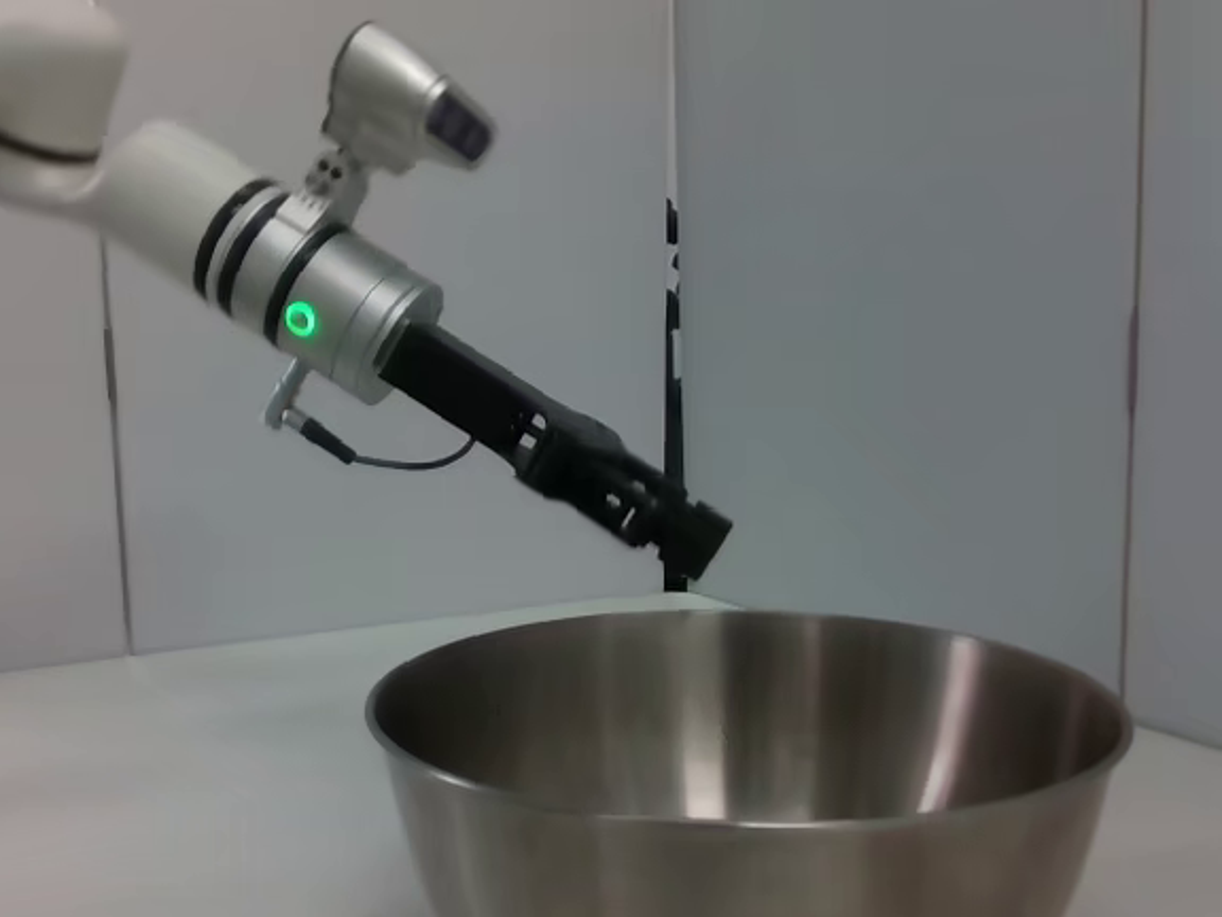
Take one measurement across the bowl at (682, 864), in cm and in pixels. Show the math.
True size ≈ 16.9 cm
Edge pixels: (402, 815), (1097, 815)
Size in pixels = 1097 − 402 = 695 px
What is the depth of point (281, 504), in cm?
87.4
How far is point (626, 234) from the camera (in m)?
0.962
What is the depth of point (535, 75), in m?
0.908
